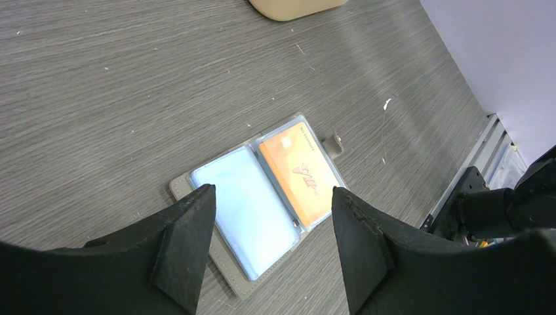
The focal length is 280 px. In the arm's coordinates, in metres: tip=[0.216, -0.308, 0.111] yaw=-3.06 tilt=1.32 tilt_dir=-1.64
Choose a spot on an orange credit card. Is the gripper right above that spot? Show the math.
Orange credit card: at (290, 151)
Going straight down, the gripper lands at: (220, 218)
Gap right in the image ≈ 0.060 m
Gap up in the image ≈ 0.067 m
Image right, in the arm's axes = (cos(yaw), sin(yaw)) = (cos(-3.06), sin(-3.06)) = (-0.997, -0.082)
Image up, in the arm's axes = (-sin(yaw), cos(yaw)) = (0.082, -0.997)
Move = gap right × image right + gap up × image up = 0.060 × (-0.997, -0.082) + 0.067 × (0.082, -0.997) = (-0.054, -0.072) m
New position = tip + move = (0.216, -0.308) + (-0.054, -0.072) = (0.162, -0.380) m
Length of the move = √((-0.054)² + (-0.072)²) = 0.090 m
Lined up (within 0.02 m)? 0.090 ≥ 0.02, so no
